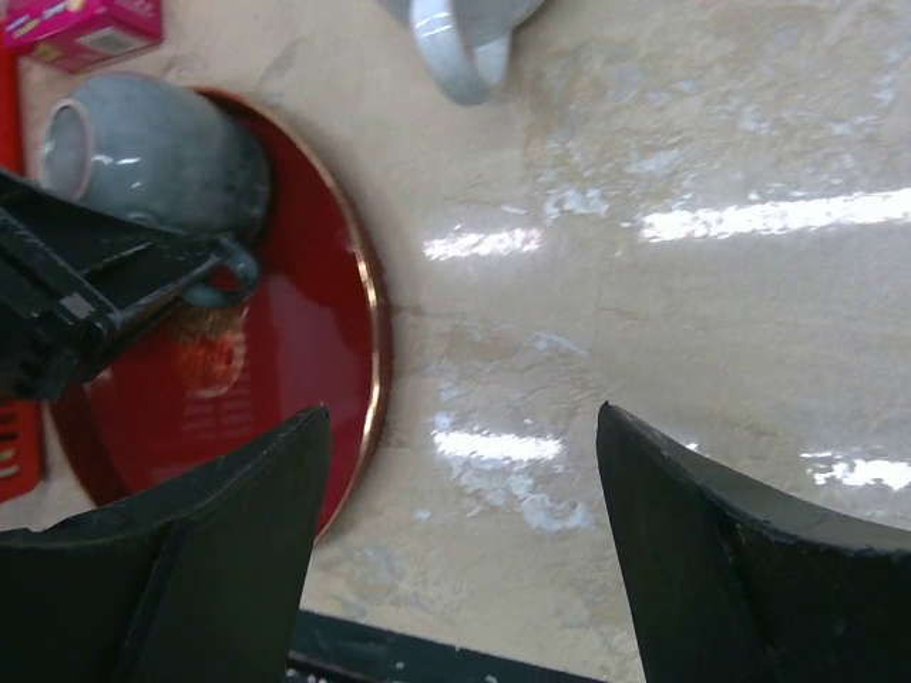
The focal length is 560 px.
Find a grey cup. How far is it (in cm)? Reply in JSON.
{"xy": [137, 148], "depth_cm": 24.9}
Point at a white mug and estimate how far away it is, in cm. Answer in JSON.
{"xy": [463, 74], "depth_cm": 20.2}
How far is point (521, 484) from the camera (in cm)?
27.6
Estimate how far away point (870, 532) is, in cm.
6.5
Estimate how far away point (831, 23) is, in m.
0.207
